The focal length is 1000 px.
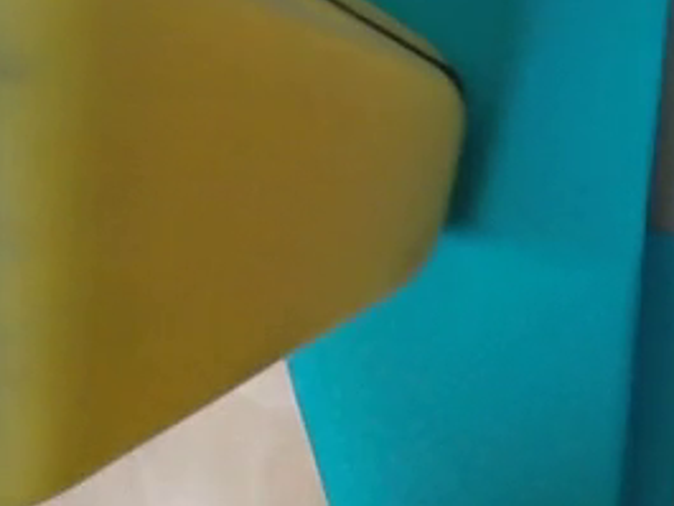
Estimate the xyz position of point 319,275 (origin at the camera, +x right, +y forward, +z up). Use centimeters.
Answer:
(-0.1, 6.7, -0.2)

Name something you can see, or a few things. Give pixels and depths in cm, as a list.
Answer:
- paper [509,408]: 7.9 cm

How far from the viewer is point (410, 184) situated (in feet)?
0.23

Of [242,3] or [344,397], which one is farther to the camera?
[344,397]

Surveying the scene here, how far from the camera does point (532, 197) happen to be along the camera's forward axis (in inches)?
3.00

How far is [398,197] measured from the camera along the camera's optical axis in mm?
70

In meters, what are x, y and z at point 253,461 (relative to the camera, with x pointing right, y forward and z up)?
(-0.009, 0.104, -0.022)

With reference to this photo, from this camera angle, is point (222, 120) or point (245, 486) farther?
point (245, 486)

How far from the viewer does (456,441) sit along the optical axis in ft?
0.27

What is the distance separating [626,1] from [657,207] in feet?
0.05

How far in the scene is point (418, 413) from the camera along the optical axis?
85 mm

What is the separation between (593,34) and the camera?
7.2cm

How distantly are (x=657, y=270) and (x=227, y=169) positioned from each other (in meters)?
0.03

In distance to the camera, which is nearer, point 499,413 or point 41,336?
point 41,336

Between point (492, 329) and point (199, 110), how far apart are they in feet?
0.12

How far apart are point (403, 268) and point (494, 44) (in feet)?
0.06

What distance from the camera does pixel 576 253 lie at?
74mm

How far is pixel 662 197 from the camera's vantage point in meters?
0.07
